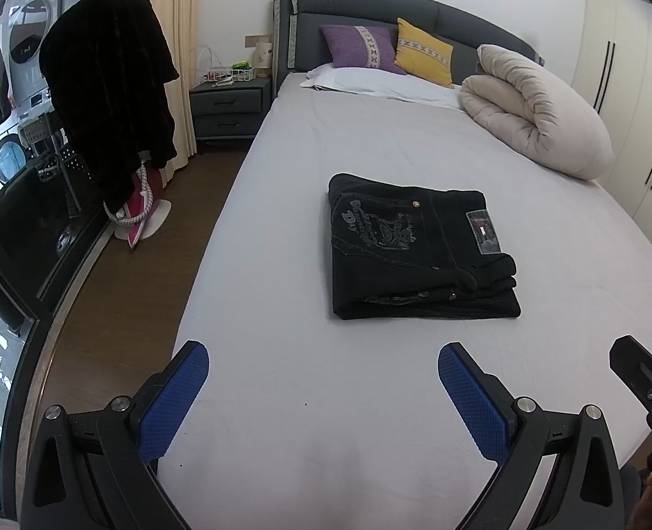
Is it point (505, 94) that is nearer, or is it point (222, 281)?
point (222, 281)

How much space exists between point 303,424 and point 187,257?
918mm

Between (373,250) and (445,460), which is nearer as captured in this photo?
(445,460)

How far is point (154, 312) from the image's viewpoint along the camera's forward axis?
0.798m

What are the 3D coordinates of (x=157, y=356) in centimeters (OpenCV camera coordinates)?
(-50.1, 27.1, 70.0)

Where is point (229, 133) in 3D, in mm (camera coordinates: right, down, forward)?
(-512, -701, 1326)

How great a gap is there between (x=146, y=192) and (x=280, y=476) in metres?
1.041

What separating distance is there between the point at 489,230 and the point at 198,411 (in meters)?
0.418

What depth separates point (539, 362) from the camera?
0.251 m

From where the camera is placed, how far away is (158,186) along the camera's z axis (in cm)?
101.0

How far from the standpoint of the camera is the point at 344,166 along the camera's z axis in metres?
0.506

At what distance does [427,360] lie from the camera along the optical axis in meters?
0.254

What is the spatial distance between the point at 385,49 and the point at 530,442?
59.44 inches

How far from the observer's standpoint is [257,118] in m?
1.282

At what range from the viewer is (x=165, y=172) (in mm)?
1164

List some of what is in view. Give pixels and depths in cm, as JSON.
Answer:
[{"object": "rolled duvet", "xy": [536, 112], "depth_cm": 65.5}, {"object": "bed", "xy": [377, 426], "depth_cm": 20.7}, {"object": "black pants", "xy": [418, 249], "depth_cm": 33.7}]

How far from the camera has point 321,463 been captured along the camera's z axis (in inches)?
7.19

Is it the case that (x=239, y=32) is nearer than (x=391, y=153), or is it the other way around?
(x=391, y=153)
